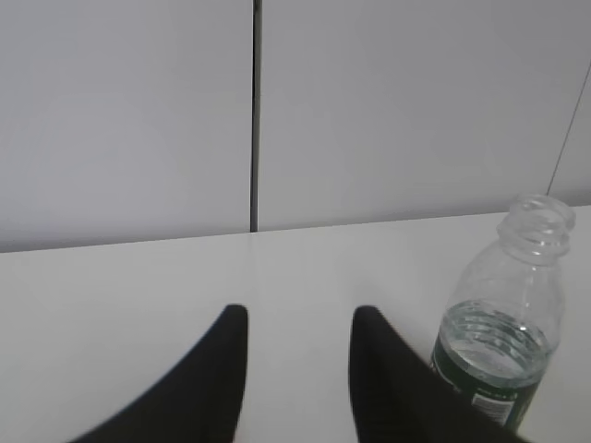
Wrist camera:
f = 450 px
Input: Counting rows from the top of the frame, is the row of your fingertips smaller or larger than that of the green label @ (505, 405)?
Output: smaller
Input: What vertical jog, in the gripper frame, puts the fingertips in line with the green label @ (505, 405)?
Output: 4.5 inches down
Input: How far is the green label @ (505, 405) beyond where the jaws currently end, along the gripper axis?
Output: 3.5 inches
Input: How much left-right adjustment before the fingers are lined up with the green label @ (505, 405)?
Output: 4.3 inches right
